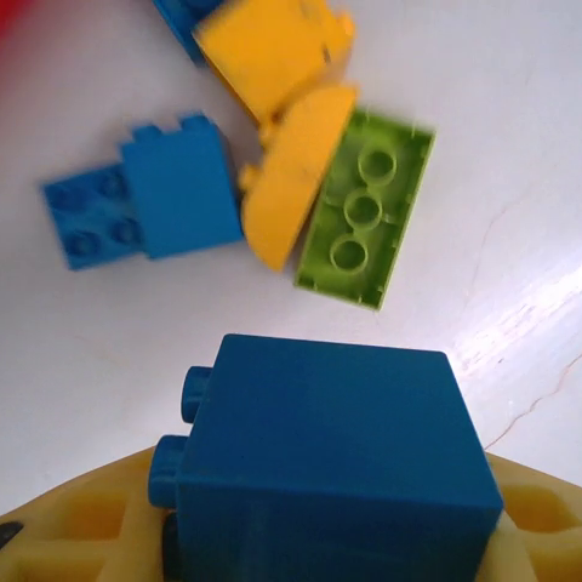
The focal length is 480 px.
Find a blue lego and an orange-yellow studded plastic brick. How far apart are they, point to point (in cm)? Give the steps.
Blue lego: pixel (329, 463), depth: about 5.8 cm
Orange-yellow studded plastic brick: pixel (280, 188), depth: about 15.1 cm
Offset in the image plane: about 5.5 cm
Depth offset = 15.1 - 5.8 = 9.3 cm
Straight-line distance = sqrt(offset in the image plane^2 + depth offset^2) = sqrt(5.5^2 + 9.3^2) = 10.8 cm
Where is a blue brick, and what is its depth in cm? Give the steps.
Location: (90, 205)
Opposite edges: (80, 175), (108, 261)
Size in pixels = sqrt((108 - 80)^2 + (261 - 175)^2) = 90 px
Physical size: about 3.0 cm
Depth = focal length * physical size / size in pixels = 480 * 3.0 / 90 = 16.0 cm
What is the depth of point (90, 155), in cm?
17.8
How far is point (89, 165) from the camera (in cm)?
17.9
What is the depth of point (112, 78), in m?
0.175
